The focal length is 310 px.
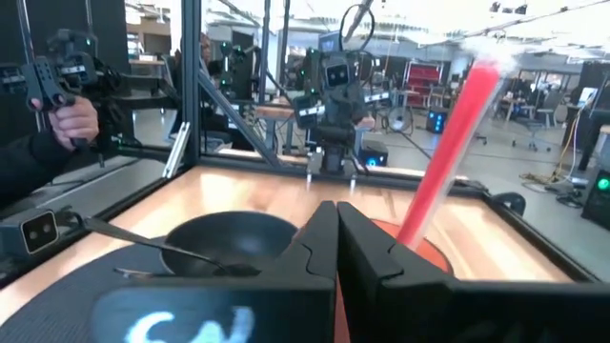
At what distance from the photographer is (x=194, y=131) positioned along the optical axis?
74.8 cm

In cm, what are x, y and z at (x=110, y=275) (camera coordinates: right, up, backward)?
(-22.4, -12.6, -35.7)

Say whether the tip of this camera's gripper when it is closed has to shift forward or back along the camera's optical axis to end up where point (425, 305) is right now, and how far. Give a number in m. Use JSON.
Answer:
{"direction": "back", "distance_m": 0.067}

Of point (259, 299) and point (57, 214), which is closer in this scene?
point (259, 299)

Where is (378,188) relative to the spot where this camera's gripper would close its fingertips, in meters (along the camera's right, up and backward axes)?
(0.170, -0.030, -0.629)

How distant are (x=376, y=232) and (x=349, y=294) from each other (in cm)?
1.8

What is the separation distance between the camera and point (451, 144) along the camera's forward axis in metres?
0.083

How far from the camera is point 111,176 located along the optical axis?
2.287m

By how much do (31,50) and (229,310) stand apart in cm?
252.9

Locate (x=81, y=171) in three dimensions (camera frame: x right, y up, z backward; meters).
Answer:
(-1.700, -0.025, -2.365)

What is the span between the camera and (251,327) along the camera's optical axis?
0.119ft

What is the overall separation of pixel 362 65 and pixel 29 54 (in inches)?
86.18

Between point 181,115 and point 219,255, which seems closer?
point 219,255

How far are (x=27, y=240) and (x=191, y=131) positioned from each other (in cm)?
42.3

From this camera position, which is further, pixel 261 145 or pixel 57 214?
pixel 261 145

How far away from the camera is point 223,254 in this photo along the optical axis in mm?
370

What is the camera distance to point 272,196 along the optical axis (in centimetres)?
63.9

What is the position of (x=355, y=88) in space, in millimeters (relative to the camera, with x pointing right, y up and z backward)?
(99, 149, -579)

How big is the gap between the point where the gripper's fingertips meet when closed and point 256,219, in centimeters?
29.2

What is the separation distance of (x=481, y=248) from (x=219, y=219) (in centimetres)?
42.9

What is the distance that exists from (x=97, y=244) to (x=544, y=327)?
0.513 metres

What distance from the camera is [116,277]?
1.165 ft

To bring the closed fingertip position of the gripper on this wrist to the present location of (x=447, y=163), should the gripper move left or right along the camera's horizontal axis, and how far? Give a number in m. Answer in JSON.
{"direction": "right", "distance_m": 0.029}

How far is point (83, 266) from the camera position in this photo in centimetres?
36.9

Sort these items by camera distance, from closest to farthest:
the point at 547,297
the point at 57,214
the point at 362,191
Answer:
the point at 547,297 → the point at 57,214 → the point at 362,191

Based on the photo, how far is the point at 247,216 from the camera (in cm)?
38.8

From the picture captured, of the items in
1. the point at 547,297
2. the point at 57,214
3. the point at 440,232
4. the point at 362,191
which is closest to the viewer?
the point at 547,297
